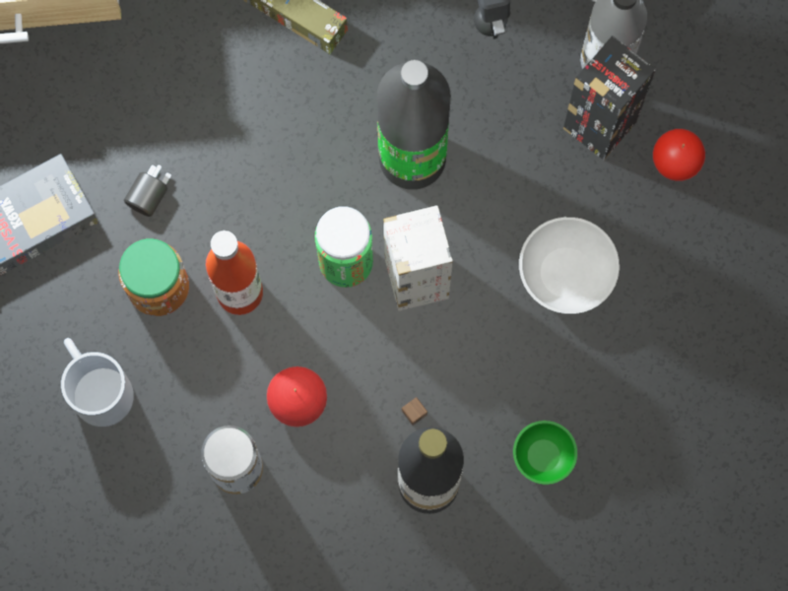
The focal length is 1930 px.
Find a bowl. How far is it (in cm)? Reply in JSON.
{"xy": [545, 452], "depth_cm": 242.0}
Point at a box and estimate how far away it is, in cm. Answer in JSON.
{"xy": [608, 98], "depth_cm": 233.4}
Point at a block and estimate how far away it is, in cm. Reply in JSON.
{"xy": [414, 411], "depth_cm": 241.4}
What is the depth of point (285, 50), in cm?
255.7
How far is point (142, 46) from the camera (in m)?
2.56
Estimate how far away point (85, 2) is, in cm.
238.2
